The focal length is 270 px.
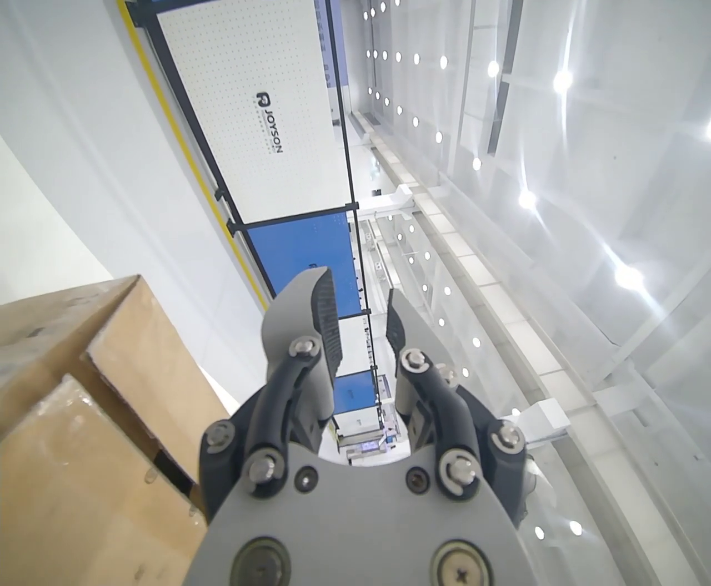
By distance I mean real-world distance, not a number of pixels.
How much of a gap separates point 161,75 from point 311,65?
3.101ft

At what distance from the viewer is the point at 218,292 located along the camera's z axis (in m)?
1.921

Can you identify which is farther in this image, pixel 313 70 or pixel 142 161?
pixel 313 70

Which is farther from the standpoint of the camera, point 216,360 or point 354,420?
point 354,420

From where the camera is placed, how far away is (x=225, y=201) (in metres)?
2.204

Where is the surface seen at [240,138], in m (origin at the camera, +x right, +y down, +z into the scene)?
(-0.891, -1.125, 1.880)

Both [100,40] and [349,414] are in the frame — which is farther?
[349,414]

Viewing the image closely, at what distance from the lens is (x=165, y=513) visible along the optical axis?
0.171 metres

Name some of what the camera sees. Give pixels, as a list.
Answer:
- box [72, 398]

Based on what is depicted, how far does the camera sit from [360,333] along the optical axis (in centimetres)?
362.2

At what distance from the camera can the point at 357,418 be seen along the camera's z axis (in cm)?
547.2

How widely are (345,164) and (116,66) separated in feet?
4.746

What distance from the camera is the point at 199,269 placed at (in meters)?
1.716

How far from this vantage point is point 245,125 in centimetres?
182.5

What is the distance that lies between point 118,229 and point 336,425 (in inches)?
213.28

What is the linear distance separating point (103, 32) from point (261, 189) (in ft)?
3.990

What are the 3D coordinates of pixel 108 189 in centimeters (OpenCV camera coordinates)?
(-110.0, -44.7, 107.8)

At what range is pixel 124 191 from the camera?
1170 mm
